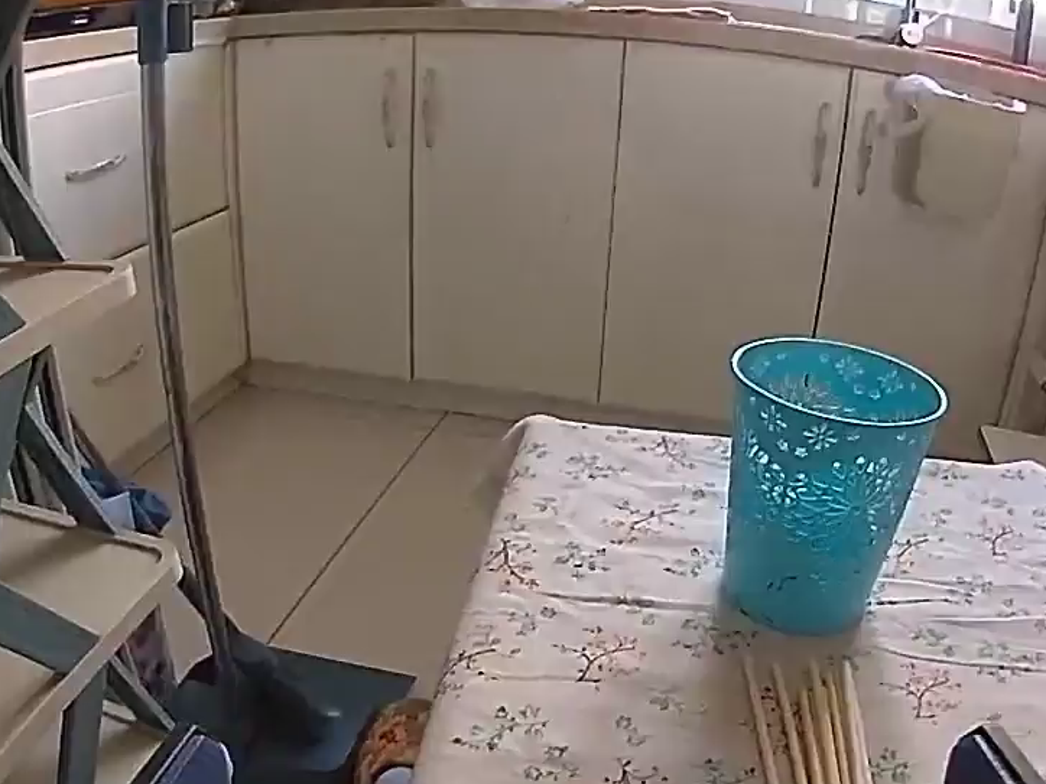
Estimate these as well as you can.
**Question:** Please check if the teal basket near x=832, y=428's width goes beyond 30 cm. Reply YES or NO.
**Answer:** NO

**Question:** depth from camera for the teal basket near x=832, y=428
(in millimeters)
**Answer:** 479 mm

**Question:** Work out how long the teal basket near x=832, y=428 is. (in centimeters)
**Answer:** 19.4 cm

